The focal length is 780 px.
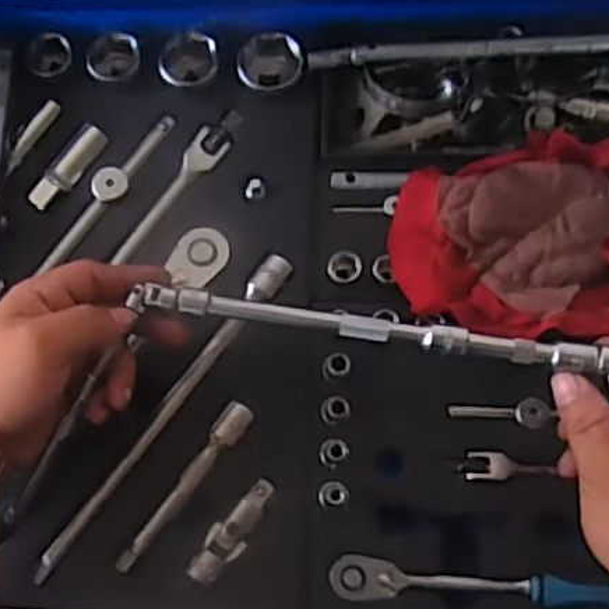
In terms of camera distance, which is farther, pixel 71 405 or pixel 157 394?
pixel 157 394

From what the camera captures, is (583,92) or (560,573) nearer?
(560,573)

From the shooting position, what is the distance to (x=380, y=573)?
0.45m

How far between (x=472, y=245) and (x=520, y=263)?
2.8 centimetres

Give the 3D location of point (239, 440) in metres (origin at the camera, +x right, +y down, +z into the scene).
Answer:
(-0.039, 0.082, 0.462)

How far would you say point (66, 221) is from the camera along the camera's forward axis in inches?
19.56

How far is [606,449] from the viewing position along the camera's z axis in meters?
0.41

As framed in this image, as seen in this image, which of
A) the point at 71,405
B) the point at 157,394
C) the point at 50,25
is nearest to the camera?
the point at 71,405

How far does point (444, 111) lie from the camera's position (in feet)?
1.70

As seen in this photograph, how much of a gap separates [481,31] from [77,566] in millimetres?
415

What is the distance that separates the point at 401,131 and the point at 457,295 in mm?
115

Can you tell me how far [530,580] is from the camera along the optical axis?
17.60 inches

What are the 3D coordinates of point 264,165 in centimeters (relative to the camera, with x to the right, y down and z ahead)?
(-2.8, -8.7, 51.7)

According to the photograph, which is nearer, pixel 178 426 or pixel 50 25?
pixel 178 426

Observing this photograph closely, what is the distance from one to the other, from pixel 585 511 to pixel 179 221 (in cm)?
28.4

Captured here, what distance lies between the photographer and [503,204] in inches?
19.66

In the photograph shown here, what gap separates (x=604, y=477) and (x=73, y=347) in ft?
0.89

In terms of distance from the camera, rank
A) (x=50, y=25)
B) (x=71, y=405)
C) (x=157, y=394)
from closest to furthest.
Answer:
(x=71, y=405)
(x=157, y=394)
(x=50, y=25)

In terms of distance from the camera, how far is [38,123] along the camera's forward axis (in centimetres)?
51.2

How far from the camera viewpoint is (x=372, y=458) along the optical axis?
1.529 ft

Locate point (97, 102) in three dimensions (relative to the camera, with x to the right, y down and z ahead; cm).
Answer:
(-13.7, -13.2, 51.9)

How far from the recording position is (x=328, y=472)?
0.46 m

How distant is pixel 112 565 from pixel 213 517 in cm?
6.6
